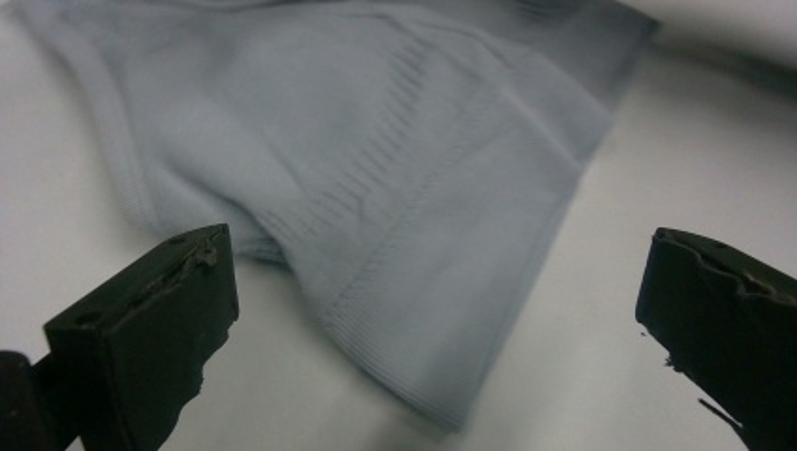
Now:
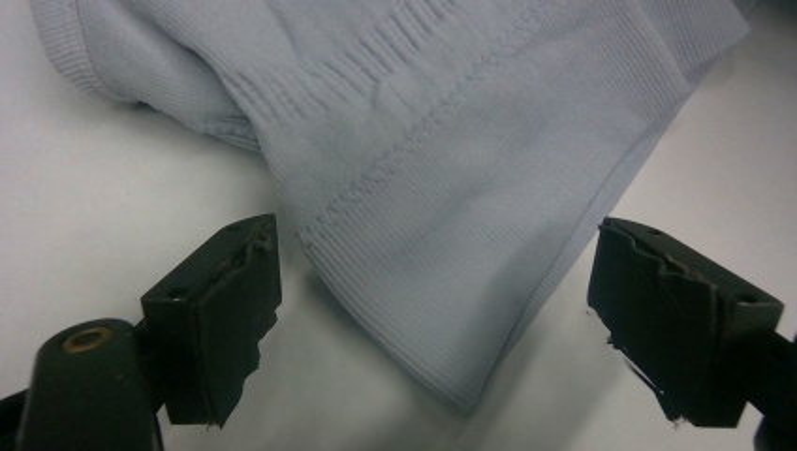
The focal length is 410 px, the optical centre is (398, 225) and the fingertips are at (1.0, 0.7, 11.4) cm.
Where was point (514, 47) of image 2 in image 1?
[452, 160]
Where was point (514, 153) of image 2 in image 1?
[466, 233]
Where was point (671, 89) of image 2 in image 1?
[570, 169]
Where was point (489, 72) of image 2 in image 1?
[438, 180]
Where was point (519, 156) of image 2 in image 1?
[470, 235]
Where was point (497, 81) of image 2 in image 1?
[444, 186]
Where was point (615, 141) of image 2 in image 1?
[537, 212]
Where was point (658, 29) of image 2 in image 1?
[550, 130]
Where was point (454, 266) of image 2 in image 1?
[435, 323]
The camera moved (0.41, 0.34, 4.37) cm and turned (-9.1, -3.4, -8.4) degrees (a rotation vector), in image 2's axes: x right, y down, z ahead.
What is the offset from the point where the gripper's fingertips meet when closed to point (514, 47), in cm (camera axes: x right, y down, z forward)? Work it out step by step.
Same point in image 1: (452, 160)
Lens distortion: small
With the camera's turn undone = (452, 160) rotated by (9.1, 3.4, 8.4) degrees = (494, 101)
Parallax in y = 101 - 47 = 54 px
Pixels from centre = 101 - 225 = -124 px
Depth = (focal length × move down - pixels from centre × move ahead) / parallax = (410 × 0.34 - (-124) × 4.37) / 54 = (139.4 - (-541.88)) / 54 = 681.28 / 54 = 12.6 cm
Right of the camera = (x - centre x) × depth / focal length = (514 - 398) × 12.6 / 410 = 3.6 cm
Down from the camera = (y - centre y) × depth / focal length = (47 - 225) × 12.6 / 410 = -5.5 cm
Offset = (right, down, depth) - fingertips = (3.6, -5.5, 12.6) - (1.0, 0.7, 11.4) = (2.6, -6.2, 1.2) cm
Between the fingers? no
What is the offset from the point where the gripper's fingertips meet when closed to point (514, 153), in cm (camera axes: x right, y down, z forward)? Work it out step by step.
Same point in image 1: (466, 233)
Lens distortion: small
With the camera's turn undone = (466, 233) rotated by (9.1, 3.4, 8.4) degrees = (495, 179)
Parallax in y = 179 - 153 = 26 px
Pixels from centre = 179 - 225 = -46 px
Depth = (focal length × move down - pixels from centre × move ahead) / parallax = (410 × 0.34 - (-46) × 4.37) / 26 = (139.4 - (-201.02)) / 26 = 340.42 / 26 = 13.1 cm
Right of the camera = (x - centre x) × depth / focal length = (514 - 398) × 13.1 / 410 = 3.7 cm
Down from the camera = (y - centre y) × depth / focal length = (153 - 225) × 13.1 / 410 = -2.3 cm
Offset = (right, down, depth) - fingertips = (3.7, -2.3, 13.1) - (1.0, 0.7, 11.4) = (2.7, -3.0, 1.7) cm
Between the fingers? no
